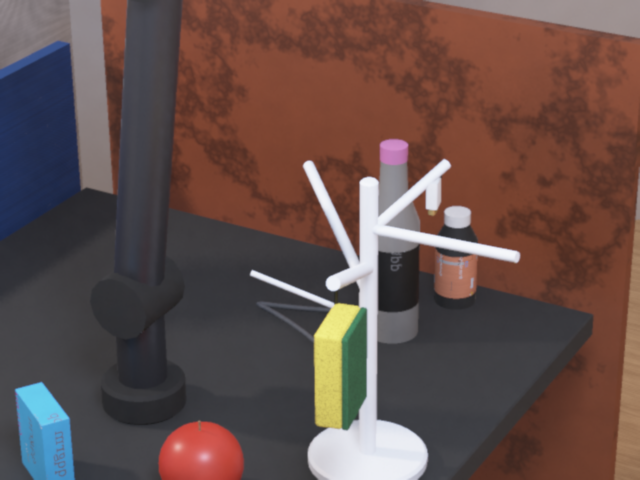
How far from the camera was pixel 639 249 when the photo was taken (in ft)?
13.919

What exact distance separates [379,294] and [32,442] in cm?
44.4

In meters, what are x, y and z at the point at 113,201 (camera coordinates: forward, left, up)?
(2.333, 0.272, 0.051)

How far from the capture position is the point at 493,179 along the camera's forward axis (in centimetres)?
213.6

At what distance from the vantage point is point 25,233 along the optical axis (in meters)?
2.251

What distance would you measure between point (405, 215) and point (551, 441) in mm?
469

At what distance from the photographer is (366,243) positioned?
5.459 ft

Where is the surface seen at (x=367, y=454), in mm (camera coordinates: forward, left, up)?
(1770, -47, -214)

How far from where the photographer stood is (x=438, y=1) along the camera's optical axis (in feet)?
13.406

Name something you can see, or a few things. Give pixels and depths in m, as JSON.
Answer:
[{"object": "box", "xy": [44, 434], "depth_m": 1.695}, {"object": "bottle", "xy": [456, 264], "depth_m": 2.038}]

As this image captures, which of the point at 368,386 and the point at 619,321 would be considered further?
the point at 619,321

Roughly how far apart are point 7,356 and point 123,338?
0.741ft

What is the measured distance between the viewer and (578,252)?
211.7 centimetres

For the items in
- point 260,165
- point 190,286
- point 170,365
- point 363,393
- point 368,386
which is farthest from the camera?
point 260,165

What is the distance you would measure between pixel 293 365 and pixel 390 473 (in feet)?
0.826

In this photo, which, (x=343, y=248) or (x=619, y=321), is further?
(x=619, y=321)

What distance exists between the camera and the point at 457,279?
6.716 ft

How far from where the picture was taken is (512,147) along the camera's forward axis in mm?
2105
